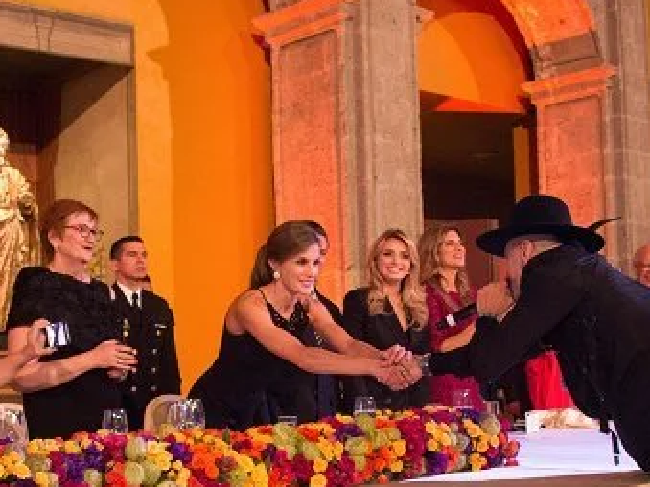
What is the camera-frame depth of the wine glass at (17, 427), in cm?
239.1
